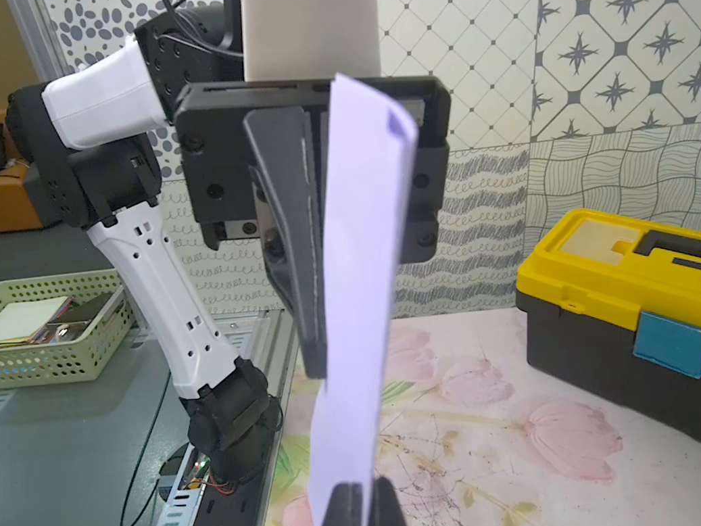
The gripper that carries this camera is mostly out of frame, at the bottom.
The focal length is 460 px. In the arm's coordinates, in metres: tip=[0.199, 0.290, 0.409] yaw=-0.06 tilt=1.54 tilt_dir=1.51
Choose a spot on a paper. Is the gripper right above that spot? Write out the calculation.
Paper: at (347, 422)
Going straight down, the gripper lands at: (360, 504)
Error right in the picture ~ -0.001 m
Error up in the picture ~ 0.005 m
Picture right, in the arm's axes = (cos(yaw), sin(yaw)) = (cos(-0.06), sin(-0.06)) = (0.998, -0.060)
Picture up, in the arm's axes = (-sin(yaw), cos(yaw)) = (0.060, 0.998)
Move = error right * picture right + error up * picture up = -0.001 * (0.998, -0.060) + 0.005 * (0.060, 0.998) = (-0.001, 0.005) m
Target = tip + move = (0.199, 0.290) + (-0.001, 0.005) = (0.198, 0.295) m
Length of the move = sqrt((-0.001)**2 + 0.005**2) = 0.005 m
Lined up (within 0.02 m)? 0.005 < 0.02, so yes
